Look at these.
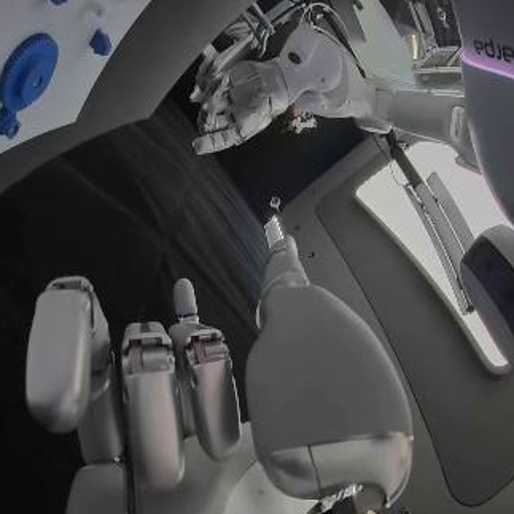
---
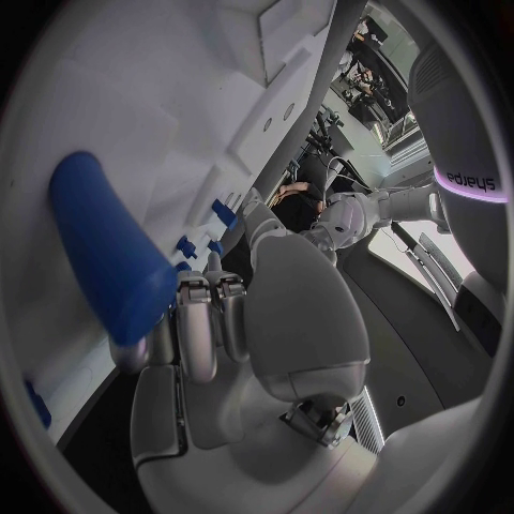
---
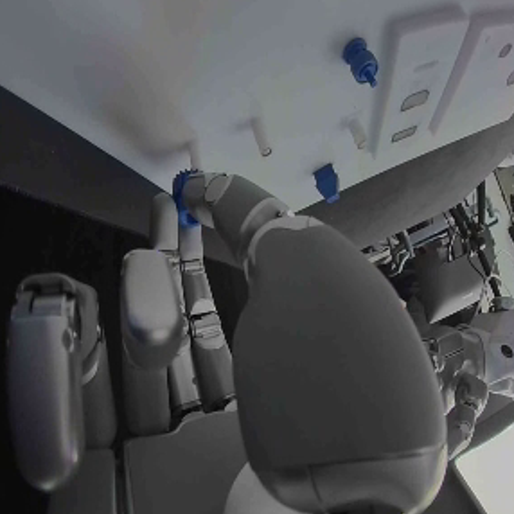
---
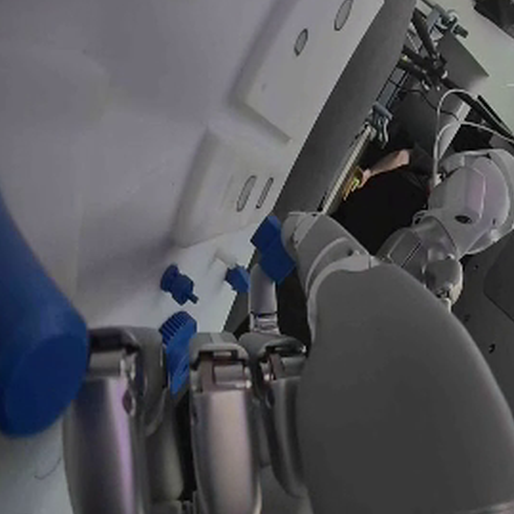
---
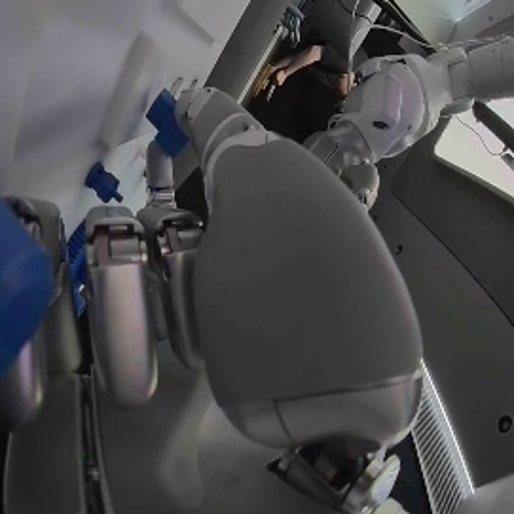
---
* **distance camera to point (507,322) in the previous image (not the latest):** 1.47 m
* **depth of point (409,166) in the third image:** 0.27 m
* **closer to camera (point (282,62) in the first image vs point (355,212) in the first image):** point (282,62) in the first image
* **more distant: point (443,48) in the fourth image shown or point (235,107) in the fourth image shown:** point (443,48) in the fourth image shown
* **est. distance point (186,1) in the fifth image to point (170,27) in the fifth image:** 0.02 m
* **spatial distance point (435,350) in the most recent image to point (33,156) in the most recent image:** 2.13 m
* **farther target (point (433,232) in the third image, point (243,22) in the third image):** point (433,232) in the third image
